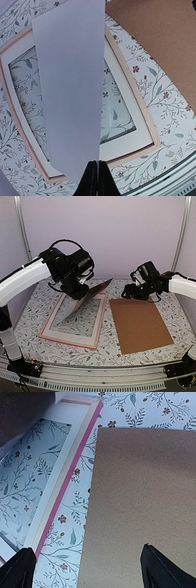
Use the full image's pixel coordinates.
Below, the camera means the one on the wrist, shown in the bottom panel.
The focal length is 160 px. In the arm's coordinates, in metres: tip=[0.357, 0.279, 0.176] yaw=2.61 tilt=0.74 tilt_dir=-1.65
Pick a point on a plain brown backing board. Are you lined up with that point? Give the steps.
Plain brown backing board: at (164, 494)
Going straight down, the gripper lands at: (125, 526)
Error right in the image ≈ 0.065 m
Error up in the image ≈ 0.047 m
Image right, in the arm's axes = (cos(yaw), sin(yaw)) = (cos(2.61), sin(2.61)) = (-0.862, 0.507)
Image up, in the arm's axes = (-sin(yaw), cos(yaw)) = (-0.507, -0.862)
Move = error right × image right + error up × image up = 0.065 × (-0.862, 0.507) + 0.047 × (-0.507, -0.862) = (-0.080, -0.008) m
New position = tip + move = (0.357, 0.279) + (-0.080, -0.008) = (0.277, 0.271) m
Distance to move = √((-0.080)² + (-0.008)²) = 0.080 m
Lined up (within 0.02 m)? 0.080 ≥ 0.02, so no
